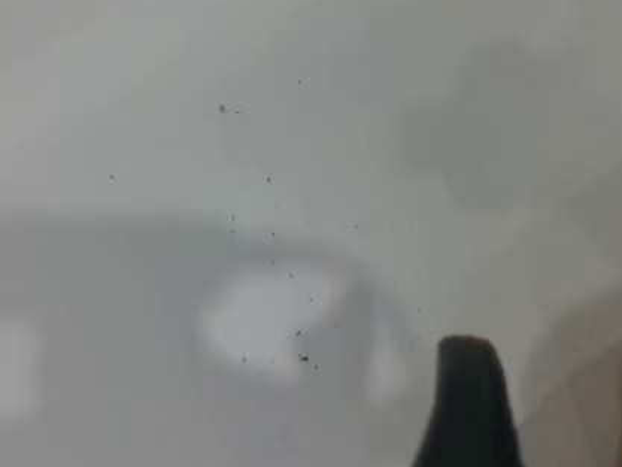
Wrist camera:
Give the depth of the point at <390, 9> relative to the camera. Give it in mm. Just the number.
348
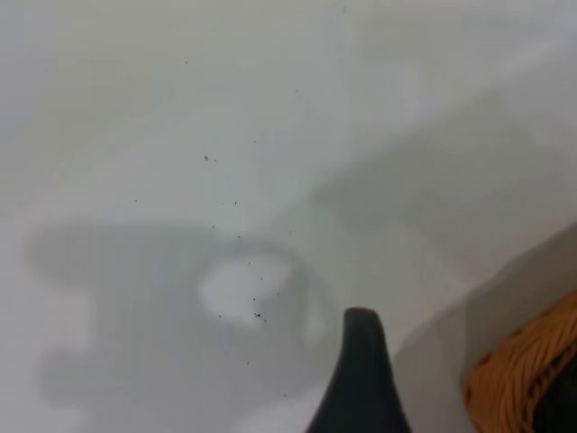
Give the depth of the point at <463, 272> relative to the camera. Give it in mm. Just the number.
345
